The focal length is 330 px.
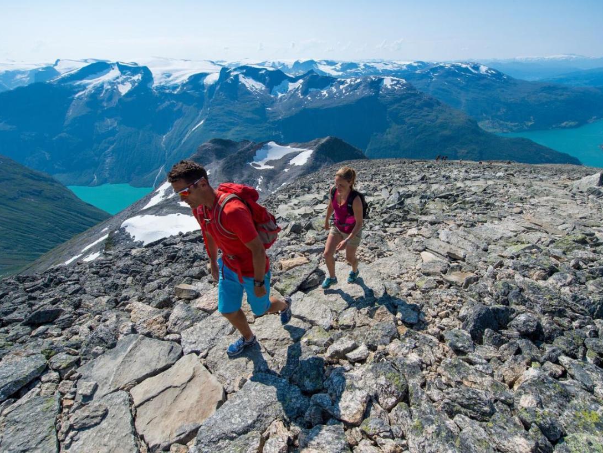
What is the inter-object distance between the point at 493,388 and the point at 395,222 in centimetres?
822

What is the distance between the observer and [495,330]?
18.2 feet

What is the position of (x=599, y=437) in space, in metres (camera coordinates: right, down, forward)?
(3.44, 2.42, 3.57)

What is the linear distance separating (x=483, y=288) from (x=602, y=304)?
6.35ft

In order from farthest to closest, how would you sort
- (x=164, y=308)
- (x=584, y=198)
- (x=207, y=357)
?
(x=584, y=198), (x=164, y=308), (x=207, y=357)

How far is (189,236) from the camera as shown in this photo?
1448 cm

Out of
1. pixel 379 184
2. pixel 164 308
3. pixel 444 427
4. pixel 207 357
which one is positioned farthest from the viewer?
pixel 379 184

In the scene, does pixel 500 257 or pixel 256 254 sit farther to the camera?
pixel 500 257

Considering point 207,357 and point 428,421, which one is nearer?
point 428,421

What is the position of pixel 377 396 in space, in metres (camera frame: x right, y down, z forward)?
(1.08, 2.41, 4.58)

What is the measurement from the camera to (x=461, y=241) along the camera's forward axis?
9640 mm

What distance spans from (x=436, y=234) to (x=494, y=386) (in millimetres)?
6562

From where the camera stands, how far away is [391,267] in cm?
856

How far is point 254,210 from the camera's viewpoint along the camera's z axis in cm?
487

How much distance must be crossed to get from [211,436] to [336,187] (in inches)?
189

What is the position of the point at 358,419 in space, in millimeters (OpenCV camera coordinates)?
(757, 2556, 4267)

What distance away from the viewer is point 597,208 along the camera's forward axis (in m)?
12.0

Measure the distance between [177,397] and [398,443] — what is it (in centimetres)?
338

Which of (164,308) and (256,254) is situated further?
(164,308)

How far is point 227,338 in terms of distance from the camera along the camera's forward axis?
6.45 meters

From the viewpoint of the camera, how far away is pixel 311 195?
24.6 m

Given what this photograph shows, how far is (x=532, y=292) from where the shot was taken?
6.23 m

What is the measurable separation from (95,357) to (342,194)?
556cm
